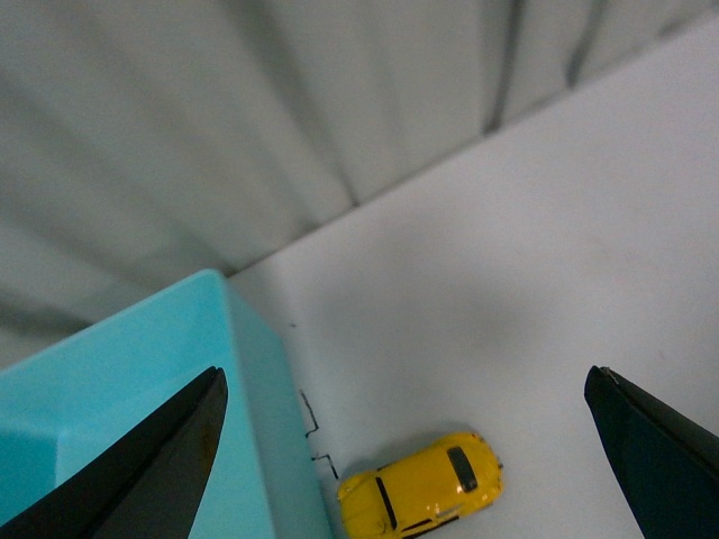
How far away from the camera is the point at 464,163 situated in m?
0.412

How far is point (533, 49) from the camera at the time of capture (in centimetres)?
33.5

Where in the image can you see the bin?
(136,371)

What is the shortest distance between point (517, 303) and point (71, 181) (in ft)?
1.034

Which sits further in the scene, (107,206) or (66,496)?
(107,206)

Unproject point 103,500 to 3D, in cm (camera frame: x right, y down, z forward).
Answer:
(-3.6, 3.1, 6.2)

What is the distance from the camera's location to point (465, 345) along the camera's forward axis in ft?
1.104

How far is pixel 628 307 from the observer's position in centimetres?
31.9

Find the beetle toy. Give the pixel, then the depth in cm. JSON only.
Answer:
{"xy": [420, 485], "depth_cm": 26.0}

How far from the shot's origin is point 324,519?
0.295m

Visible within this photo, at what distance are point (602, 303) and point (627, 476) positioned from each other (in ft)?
0.882

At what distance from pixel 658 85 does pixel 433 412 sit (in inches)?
13.73

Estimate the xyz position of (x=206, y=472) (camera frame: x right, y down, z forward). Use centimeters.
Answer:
(-3.1, 4.0, 9.0)

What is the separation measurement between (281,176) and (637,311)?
0.277 meters

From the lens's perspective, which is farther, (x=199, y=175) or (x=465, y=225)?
(x=465, y=225)

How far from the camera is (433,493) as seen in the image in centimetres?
25.7

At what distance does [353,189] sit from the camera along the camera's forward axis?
396 mm

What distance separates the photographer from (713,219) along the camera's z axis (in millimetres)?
330

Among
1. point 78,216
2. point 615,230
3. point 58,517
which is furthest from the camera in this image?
point 615,230
